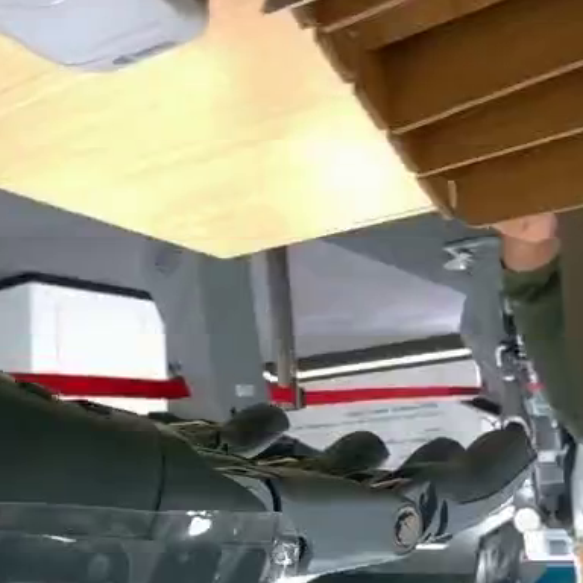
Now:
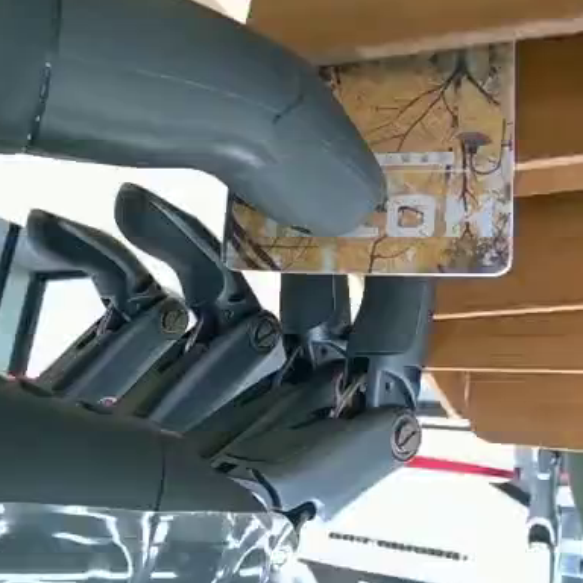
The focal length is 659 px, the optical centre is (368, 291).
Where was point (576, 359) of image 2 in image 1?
[527, 135]
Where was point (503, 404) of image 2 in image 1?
[482, 192]
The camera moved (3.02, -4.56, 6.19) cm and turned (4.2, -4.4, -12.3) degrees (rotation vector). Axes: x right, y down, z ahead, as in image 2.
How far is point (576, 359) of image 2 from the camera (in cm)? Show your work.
In image 1: (527, 135)
Lens distortion: small
With the camera's turn undone = (527, 135) rotated by (-4.2, 4.4, 12.3) degrees = (604, 225)
Shift in y = 225 - 359 = -134 px
Pixels from centre = 225 - 291 = -66 px
Depth = (focal length * move down - pixels from centre * move ahead) / shift = (659 * (-4.56) - (-66) * 6.19) / (-134) = (-3005.04 - (-408.54)) / (-134) = -2596.5 / (-134) = 19.4 cm
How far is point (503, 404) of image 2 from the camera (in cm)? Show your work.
In image 1: (482, 192)
Lens distortion: small
With the camera's turn undone = (482, 192) rotated by (-4.2, 4.4, 12.3) degrees = (547, 272)
Shift in y = 272 - 404 = -132 px
Pixels from centre = 272 - 291 = -19 px
Depth = (focal length * move down - pixels from centre * move ahead) / shift = (659 * (-4.56) - (-19) * 6.19) / (-132) = (-3005.04 - (-117.61)) / (-132) = -2887.43 / (-132) = 21.9 cm
